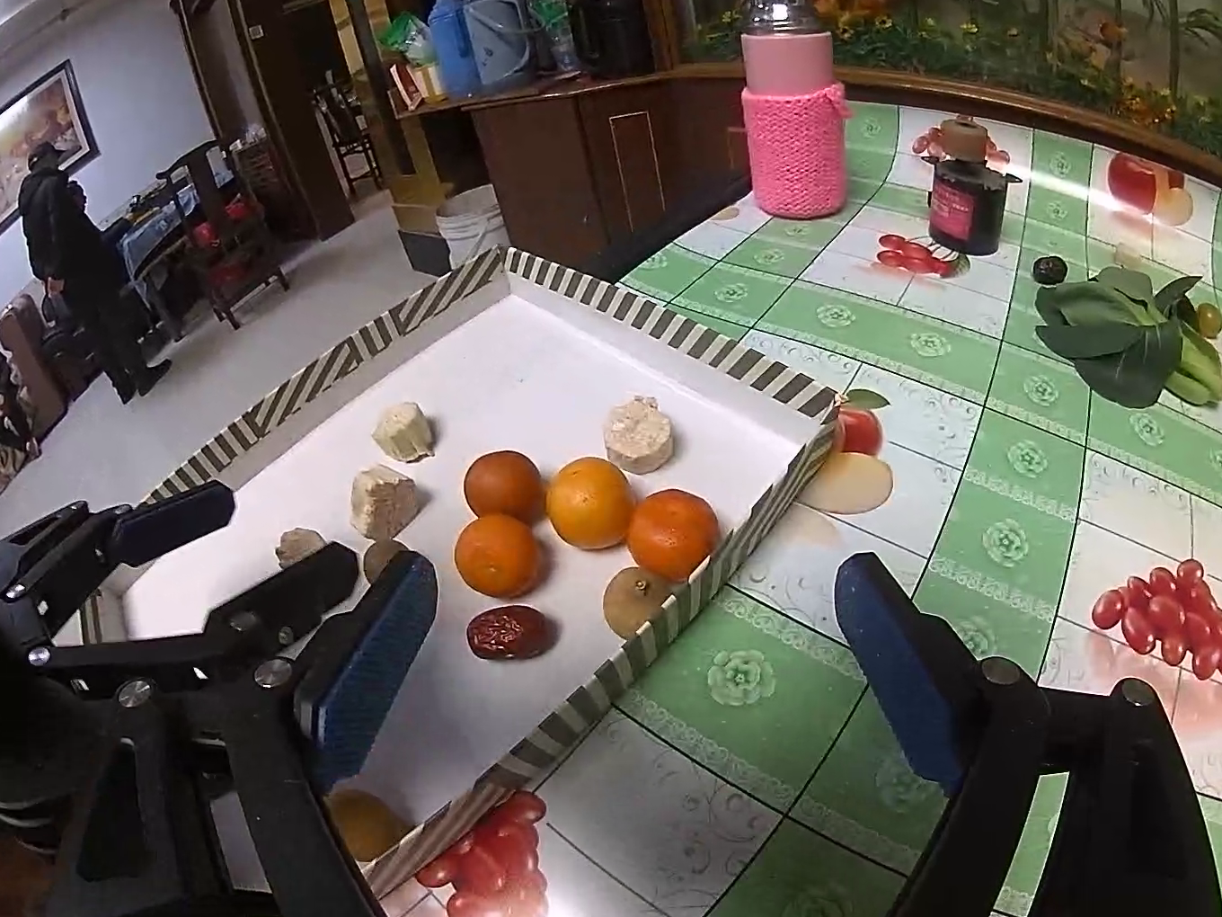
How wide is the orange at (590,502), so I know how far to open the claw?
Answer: 3.1 centimetres
